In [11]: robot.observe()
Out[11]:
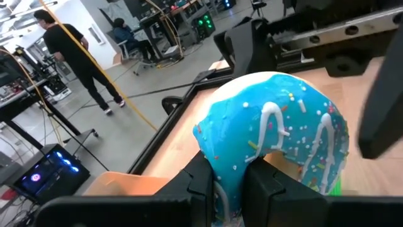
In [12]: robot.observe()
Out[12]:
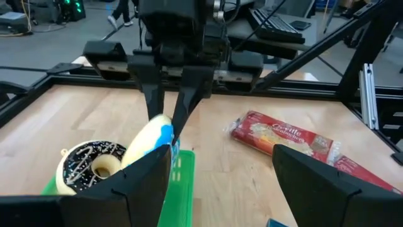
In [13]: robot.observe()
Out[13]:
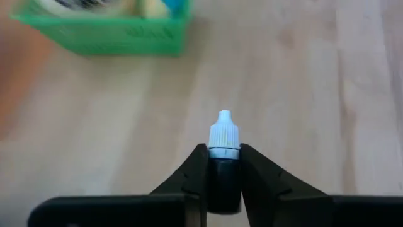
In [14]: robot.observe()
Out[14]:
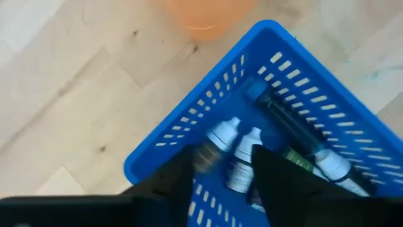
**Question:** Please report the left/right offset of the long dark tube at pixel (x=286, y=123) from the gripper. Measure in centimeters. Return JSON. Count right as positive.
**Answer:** {"right_cm": 5.0}

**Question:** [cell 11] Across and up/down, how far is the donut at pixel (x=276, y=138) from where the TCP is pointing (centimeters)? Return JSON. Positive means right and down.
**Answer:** {"right_cm": 1.7, "down_cm": -2.1}

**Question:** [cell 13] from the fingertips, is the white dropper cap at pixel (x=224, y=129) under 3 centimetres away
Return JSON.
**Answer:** {"value": true}

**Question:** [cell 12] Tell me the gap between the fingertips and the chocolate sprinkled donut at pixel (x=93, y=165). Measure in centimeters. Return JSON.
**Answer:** {"value_cm": 16.1}

